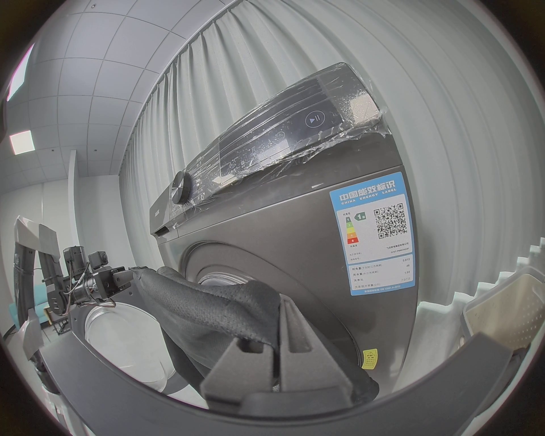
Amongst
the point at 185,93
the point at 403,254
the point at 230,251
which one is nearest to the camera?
the point at 403,254

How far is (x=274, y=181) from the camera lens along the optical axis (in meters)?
0.150

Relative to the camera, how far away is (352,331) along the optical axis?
0.138 m

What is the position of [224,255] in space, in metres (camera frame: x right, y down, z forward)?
(-0.081, 0.063, 0.235)

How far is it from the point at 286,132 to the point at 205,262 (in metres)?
0.271

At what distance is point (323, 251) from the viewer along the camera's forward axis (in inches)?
5.58

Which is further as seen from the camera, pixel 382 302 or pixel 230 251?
pixel 230 251

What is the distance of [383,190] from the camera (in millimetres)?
106

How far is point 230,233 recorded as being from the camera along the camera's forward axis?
0.201 m

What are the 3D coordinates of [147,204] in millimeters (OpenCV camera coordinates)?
(-1678, -186, 1603)

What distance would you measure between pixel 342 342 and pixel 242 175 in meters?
0.253

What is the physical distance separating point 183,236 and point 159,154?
1568 mm

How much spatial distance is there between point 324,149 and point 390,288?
0.147 m

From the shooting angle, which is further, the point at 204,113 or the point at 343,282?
the point at 204,113

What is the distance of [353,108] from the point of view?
97mm

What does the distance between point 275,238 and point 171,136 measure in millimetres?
1461

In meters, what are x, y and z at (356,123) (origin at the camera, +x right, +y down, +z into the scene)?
(0.067, -0.076, 0.097)

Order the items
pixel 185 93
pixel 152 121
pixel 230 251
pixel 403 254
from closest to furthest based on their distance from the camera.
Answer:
pixel 403 254 < pixel 230 251 < pixel 185 93 < pixel 152 121

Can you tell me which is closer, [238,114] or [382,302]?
[382,302]

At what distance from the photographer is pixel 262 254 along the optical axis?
0.594 feet

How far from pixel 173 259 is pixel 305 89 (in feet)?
1.435

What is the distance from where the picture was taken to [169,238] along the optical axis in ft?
1.050

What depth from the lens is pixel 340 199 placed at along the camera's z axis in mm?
125
